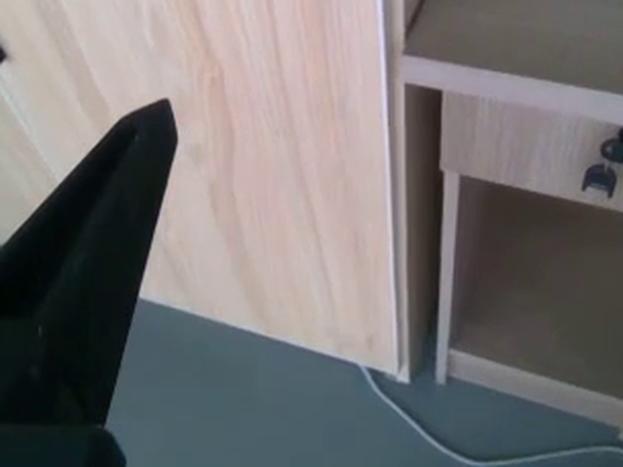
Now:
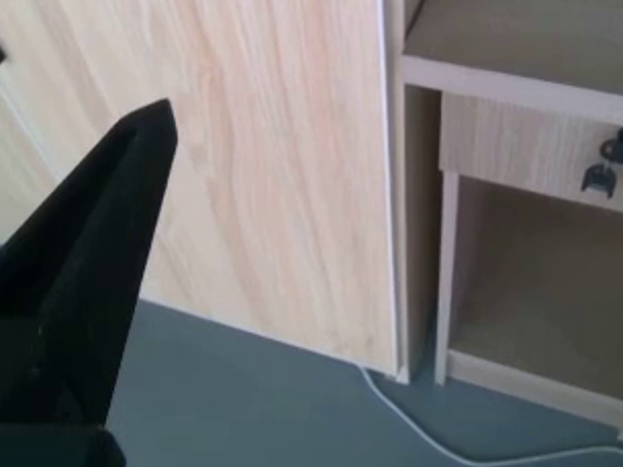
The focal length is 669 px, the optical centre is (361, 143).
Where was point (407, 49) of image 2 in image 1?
[407, 49]
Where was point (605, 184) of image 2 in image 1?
[606, 184]
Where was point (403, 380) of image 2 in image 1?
[404, 379]
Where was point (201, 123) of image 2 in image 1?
[201, 123]
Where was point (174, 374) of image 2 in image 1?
[175, 373]
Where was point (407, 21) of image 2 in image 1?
[407, 21]
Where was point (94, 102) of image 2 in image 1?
[95, 102]
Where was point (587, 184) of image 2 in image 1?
[587, 184]
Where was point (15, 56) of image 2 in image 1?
[15, 55]
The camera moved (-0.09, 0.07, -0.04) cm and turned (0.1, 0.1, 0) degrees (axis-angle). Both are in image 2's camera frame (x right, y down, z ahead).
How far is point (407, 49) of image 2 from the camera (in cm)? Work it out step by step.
Same point in image 1: (407, 49)
Lens distortion: small
With the camera's turn undone = (407, 49) rotated by (-0.1, -0.1, 0) degrees = (406, 50)
Shift in x = 406 - 407 = -1 px, too small to triangulate
Estimated depth ≈ 48.2 cm
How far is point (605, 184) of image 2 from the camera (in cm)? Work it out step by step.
Same point in image 1: (606, 184)
Lens distortion: small
With the camera's turn undone = (606, 184) rotated by (-0.1, -0.1, 0) degrees = (605, 185)
Shift in y = 185 - 184 = 1 px, too small to triangulate
Estimated depth ≈ 50.7 cm
